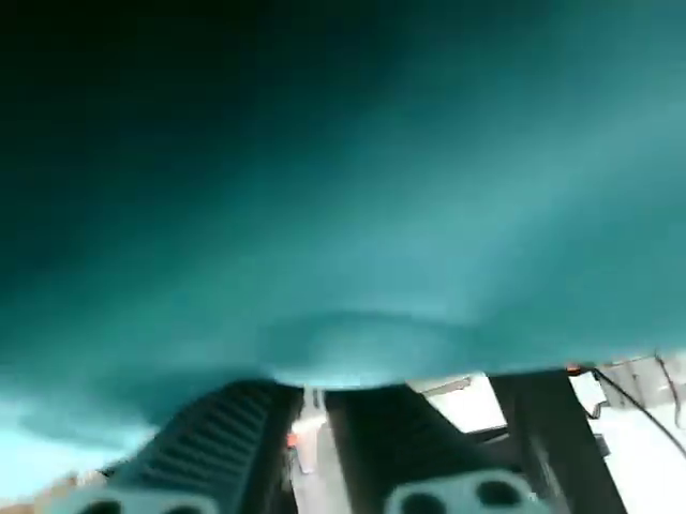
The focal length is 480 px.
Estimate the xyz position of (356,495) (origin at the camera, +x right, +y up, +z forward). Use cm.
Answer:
(0.2, -4.1, 8.5)

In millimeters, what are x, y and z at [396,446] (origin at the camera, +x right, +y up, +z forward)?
(10, -34, 89)

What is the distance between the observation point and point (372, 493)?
3.19 inches

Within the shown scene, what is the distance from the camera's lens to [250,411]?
95mm

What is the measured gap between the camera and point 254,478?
3.23 inches

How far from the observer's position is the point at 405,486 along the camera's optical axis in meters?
0.08

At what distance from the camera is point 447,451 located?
0.283 feet

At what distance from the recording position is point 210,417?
0.09m

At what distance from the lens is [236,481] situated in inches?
3.10

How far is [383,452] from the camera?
8.7 cm

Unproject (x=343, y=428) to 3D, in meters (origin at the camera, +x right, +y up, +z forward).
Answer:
(0.000, -0.034, 0.097)

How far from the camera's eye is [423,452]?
0.09 meters
